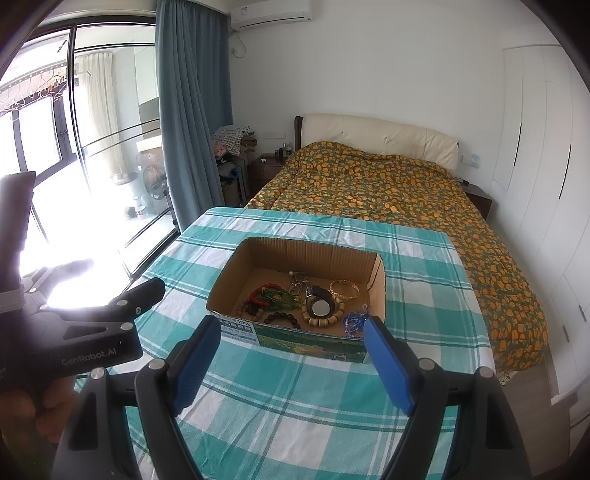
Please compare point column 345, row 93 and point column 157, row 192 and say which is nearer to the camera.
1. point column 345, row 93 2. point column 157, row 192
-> 1.
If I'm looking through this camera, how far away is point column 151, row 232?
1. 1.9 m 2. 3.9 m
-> 1.
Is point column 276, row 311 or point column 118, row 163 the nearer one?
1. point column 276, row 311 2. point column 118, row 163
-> 1.
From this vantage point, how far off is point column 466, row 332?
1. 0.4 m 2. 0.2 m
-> 1.
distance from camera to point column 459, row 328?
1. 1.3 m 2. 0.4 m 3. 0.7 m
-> 2.
